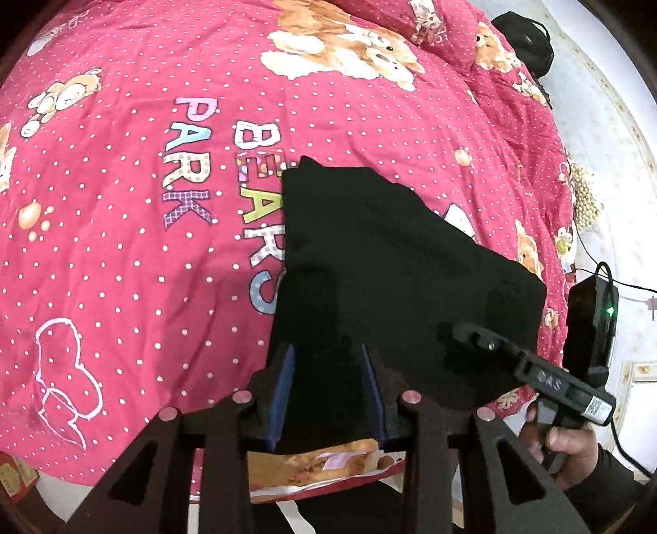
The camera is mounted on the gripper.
Question: From this vantage point, how far off is the pink bear-print bedspread at (123,206)? Tell me briefly.
Answer: 0.120 metres.

Question: what is distance of the spot at (369,281) to the camera
Tell me briefly.
Answer: Approximately 0.183 metres.

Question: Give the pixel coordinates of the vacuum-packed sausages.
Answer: I can't see the vacuum-packed sausages here.

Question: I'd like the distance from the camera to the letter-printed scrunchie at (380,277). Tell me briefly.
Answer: This photo doesn't show any letter-printed scrunchie.

Question: Tell me how far into the scene the spot at (170,148) sits, measured from the camera. Tell me briefly.
Answer: Somewhere near 0.133 metres.

